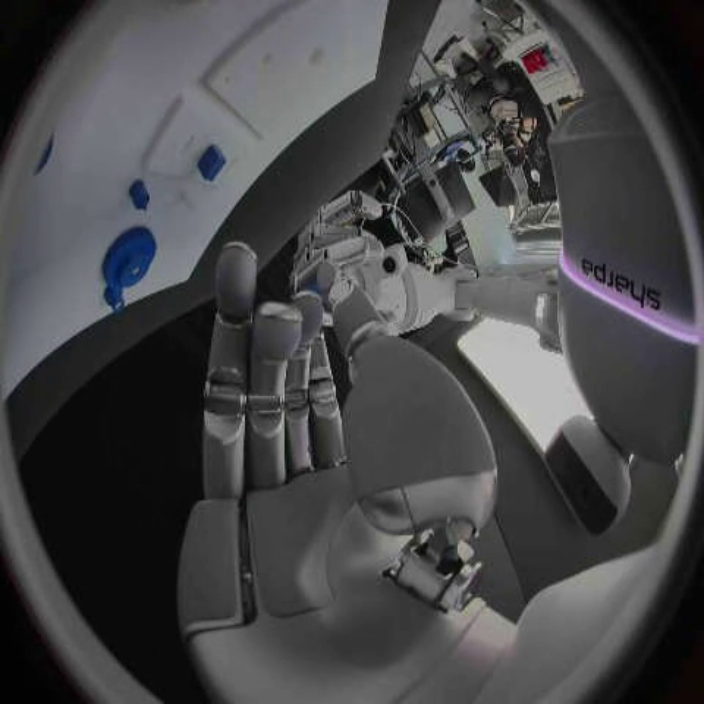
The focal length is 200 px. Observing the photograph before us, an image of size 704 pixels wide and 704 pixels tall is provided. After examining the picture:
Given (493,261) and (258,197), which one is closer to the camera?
(258,197)

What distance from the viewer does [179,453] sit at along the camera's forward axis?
451 mm

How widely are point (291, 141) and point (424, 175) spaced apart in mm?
1488

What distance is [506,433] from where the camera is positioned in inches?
59.61

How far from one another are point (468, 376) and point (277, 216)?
242.2 centimetres

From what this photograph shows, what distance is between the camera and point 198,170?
0.125 metres

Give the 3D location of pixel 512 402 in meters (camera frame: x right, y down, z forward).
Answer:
(1.700, 0.426, 1.588)

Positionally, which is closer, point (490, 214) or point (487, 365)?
point (487, 365)

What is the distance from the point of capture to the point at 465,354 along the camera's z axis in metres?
2.232

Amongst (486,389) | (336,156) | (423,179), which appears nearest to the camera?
(336,156)

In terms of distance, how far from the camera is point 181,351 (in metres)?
0.583

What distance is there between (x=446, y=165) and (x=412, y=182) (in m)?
0.335

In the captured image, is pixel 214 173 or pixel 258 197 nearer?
pixel 214 173

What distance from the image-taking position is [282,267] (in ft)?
5.470

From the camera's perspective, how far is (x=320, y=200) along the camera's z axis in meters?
0.567

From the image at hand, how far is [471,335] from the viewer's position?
2.411m

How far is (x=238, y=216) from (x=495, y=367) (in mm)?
2545

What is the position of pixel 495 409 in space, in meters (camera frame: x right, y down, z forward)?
(1.562, 0.499, 1.713)

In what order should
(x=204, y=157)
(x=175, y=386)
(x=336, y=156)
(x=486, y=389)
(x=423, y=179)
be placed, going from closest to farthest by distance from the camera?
(x=204, y=157) < (x=336, y=156) < (x=175, y=386) < (x=423, y=179) < (x=486, y=389)

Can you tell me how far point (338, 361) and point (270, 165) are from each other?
1.829 metres

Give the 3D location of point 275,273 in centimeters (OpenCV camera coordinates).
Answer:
(-58.2, -50.2, 149.5)

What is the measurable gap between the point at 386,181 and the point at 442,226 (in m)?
0.545

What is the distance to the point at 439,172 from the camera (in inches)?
49.51
